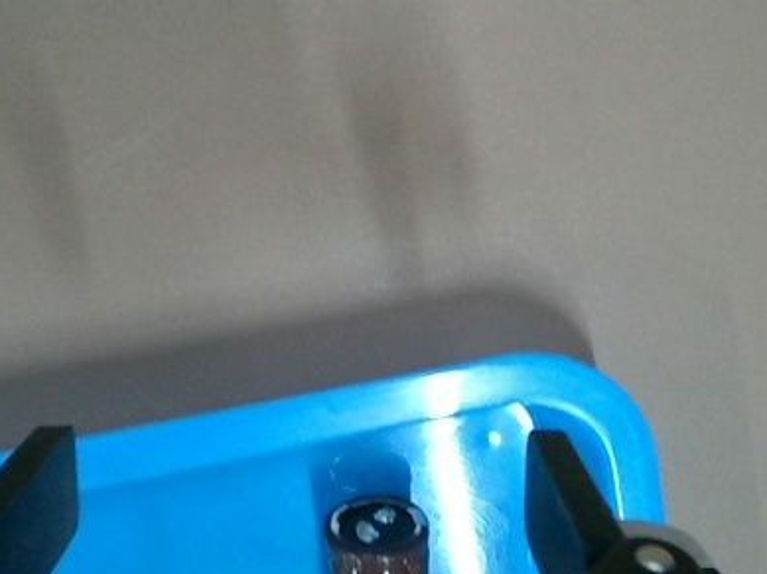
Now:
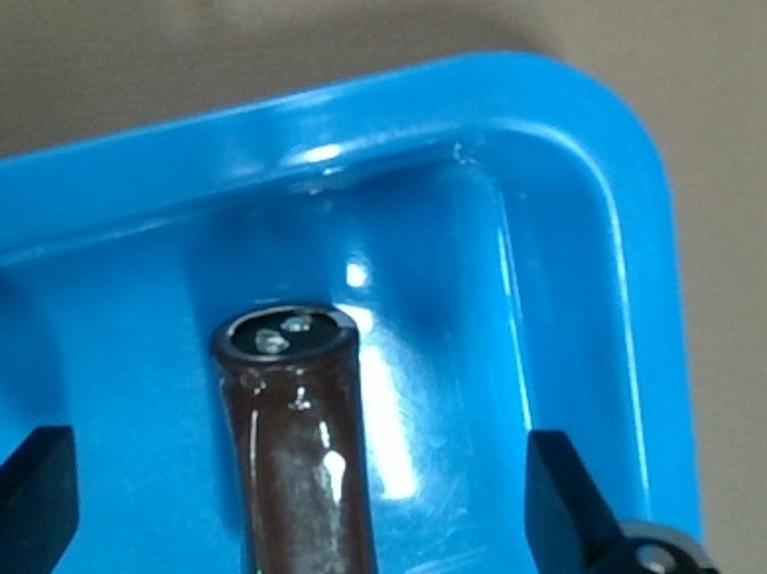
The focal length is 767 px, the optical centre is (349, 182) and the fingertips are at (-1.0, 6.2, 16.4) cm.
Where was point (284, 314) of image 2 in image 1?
[376, 506]
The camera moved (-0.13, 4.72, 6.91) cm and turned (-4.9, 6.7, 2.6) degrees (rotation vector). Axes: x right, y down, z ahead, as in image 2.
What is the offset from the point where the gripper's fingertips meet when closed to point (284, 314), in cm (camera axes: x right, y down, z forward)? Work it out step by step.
Match in image 1: (376, 506)
Lens distortion: small
Corrected for the turn = (376, 506) rotated by (4.9, -6.7, -2.6) degrees = (300, 432)
Disparity in y = 432 - 314 = 118 px
Pixels from centre = 432 - 182 = 250 px
Depth = (focal length × move down - pixels from centre × move ahead) / disparity = (767 × 4.72 - 250 × 6.91) / 118 = (3620.24 - 1727.5) / 118 = 1892.74 / 118 = 16.0 cm
Right of the camera = (x - centre x) × depth / focal length = (284 - 349) × 16.0 / 767 = -1.4 cm
Down from the camera = (y - centre y) × depth / focal length = (314 - 182) × 16.0 / 767 = 2.8 cm
From the fingertips = (right, down, depth) - fingertips = (-1.4, 2.8, 16.0) - (-1.0, 6.2, 16.4) = (-0.4, -3.4, -0.4) cm
Would the fingertips close on that exact spot? no
